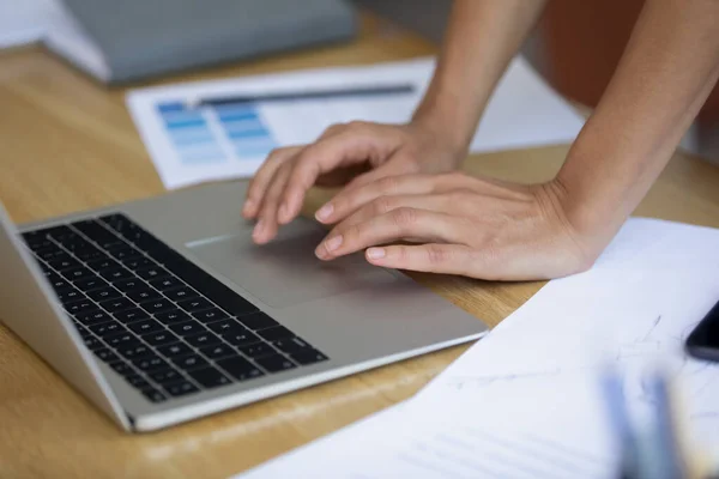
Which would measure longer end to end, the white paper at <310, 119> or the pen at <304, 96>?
the white paper
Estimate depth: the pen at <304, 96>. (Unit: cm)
about 105.7cm
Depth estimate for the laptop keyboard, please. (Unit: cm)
about 75.3cm
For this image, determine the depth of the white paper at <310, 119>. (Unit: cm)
about 102.5cm
